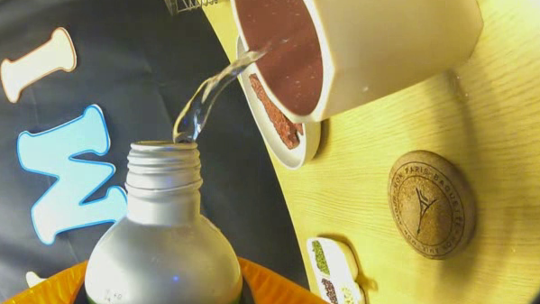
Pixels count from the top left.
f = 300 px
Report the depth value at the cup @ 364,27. 7.2 centimeters.
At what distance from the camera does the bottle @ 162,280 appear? 8.4 centimeters.
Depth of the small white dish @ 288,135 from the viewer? 34.6 centimeters.
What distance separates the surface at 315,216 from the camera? 38.0 centimeters.
